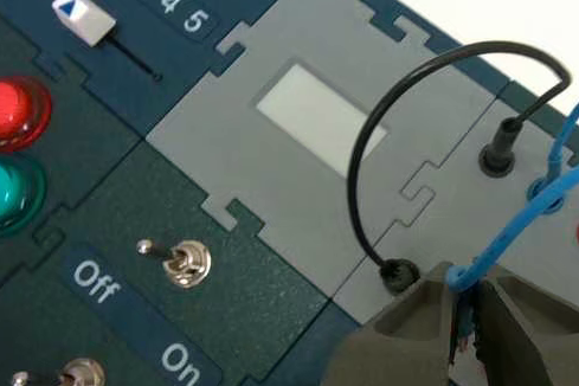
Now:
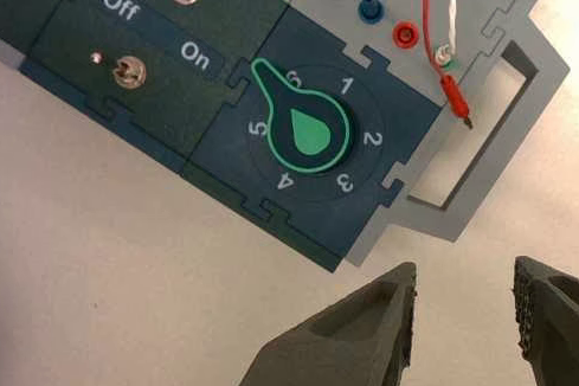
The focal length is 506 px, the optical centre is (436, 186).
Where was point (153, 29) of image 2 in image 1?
[130, 319]
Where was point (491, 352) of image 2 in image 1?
out of view
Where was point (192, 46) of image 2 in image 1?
[179, 351]
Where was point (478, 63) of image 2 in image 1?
out of view
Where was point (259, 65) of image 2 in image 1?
out of view
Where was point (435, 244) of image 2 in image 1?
out of view
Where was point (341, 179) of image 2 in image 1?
out of view
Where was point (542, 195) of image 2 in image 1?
out of view
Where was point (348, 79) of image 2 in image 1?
out of view
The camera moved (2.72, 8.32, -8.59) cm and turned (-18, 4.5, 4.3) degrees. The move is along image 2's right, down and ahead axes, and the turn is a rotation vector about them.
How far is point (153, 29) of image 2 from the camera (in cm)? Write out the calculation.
Same point in image 1: (130, 319)
Lens distortion: small
Corrected for the turn = (130, 319) rotated by (18, -4.5, -4.3) degrees = (92, 184)
Parallax in y = 184 - 29 = 155 px
Pixels from centre = 184 - 186 = -2 px
Depth = (focal length * move down - pixels from centre * move ahead) / parallax = (506 * 8.32 - (-2) * (-8.59)) / 155 = (4209.92 - 17.18) / 155 = 4192.74 / 155 = 27.0 cm
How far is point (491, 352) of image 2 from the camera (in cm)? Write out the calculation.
Same point in image 1: out of view, so can't triangulate
Estimated depth: about 36.7 cm
